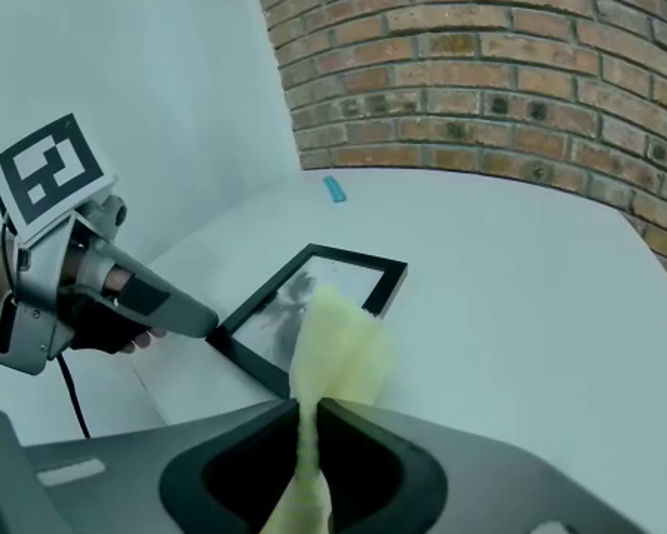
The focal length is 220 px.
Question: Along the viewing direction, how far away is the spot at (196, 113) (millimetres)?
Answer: 374 millimetres

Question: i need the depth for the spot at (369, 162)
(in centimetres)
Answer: 54.9 centimetres

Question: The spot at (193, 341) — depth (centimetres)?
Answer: 17.3 centimetres

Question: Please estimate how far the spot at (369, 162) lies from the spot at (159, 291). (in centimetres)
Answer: 55.3 centimetres

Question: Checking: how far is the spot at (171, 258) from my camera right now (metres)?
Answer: 0.326 metres

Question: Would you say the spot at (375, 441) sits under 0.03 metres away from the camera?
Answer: nope

